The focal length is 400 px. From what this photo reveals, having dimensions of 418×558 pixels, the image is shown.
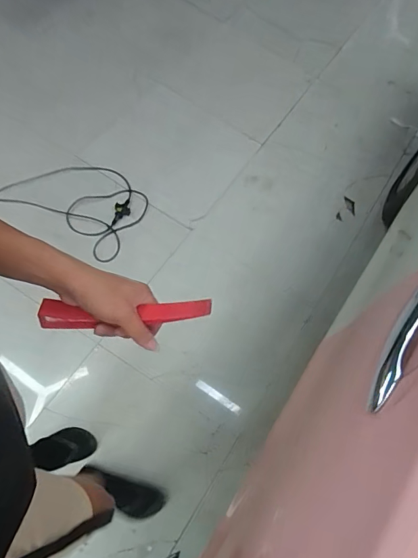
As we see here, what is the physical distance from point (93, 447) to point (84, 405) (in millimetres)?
142

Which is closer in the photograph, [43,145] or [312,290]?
[312,290]

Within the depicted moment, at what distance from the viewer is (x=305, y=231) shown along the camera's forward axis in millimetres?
1812

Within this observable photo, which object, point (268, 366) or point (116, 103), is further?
point (116, 103)

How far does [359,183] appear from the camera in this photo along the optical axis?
1.877 meters

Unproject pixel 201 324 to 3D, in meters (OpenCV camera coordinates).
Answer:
(-0.029, 0.180, 1.589)

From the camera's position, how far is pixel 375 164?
191.1 cm

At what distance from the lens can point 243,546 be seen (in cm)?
111.9

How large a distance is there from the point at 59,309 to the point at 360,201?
5.375ft

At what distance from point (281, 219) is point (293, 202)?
0.332 feet

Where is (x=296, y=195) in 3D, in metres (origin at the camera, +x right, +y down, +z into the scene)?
(0.407, -0.381, 1.879)

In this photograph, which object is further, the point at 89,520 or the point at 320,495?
the point at 320,495

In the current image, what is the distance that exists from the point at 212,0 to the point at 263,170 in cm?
125.2

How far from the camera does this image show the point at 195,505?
48.35 inches

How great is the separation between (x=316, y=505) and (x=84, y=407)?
0.797 metres

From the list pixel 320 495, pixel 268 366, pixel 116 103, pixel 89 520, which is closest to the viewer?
pixel 89 520

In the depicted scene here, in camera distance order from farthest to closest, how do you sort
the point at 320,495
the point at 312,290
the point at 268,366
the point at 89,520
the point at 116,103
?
the point at 116,103 → the point at 312,290 → the point at 268,366 → the point at 320,495 → the point at 89,520

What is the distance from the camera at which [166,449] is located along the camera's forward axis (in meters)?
1.309

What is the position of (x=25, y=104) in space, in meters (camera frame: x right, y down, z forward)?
(-0.812, -0.768, 1.911)

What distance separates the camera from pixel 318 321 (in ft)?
5.201

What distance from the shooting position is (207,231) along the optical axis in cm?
181.1

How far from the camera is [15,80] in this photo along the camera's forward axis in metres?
1.939

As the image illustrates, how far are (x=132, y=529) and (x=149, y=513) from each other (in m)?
0.063
